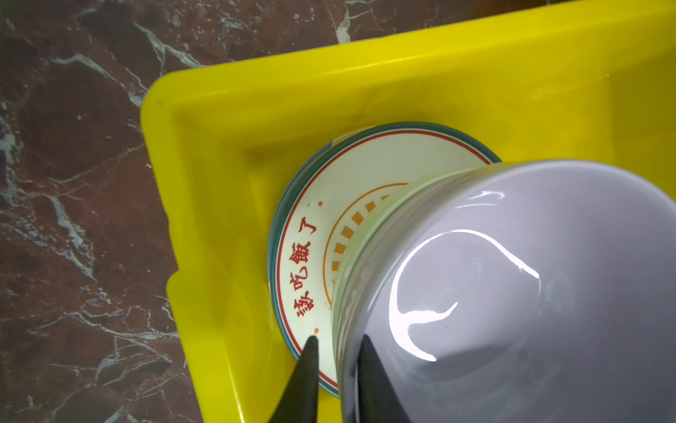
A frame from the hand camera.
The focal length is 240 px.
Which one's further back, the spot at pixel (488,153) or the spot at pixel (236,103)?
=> The spot at pixel (488,153).
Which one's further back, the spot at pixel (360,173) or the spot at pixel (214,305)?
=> The spot at pixel (360,173).
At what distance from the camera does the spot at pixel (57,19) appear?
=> About 179 millimetres.
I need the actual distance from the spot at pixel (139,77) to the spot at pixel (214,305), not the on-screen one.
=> About 189 millimetres.
